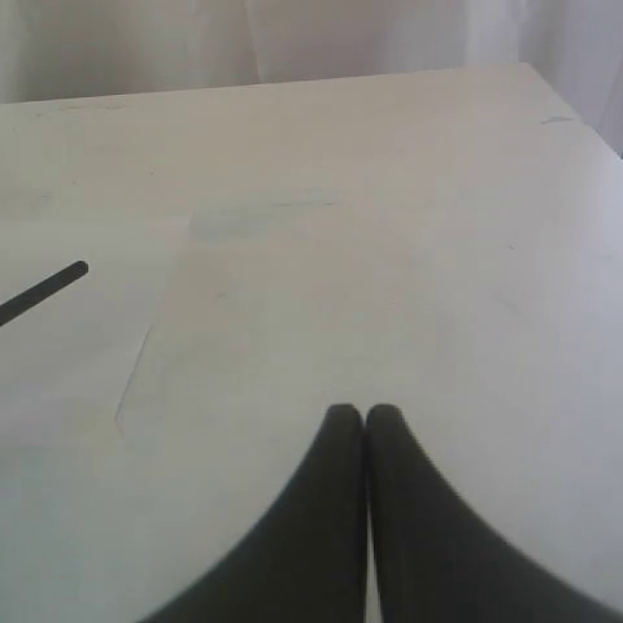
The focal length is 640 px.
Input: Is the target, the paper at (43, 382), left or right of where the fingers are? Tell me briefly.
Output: Left, no doubt.
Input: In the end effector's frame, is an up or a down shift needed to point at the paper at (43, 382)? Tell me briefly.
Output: You'd move down.
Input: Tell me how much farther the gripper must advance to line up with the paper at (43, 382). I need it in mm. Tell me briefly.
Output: The paper at (43, 382): 212mm.
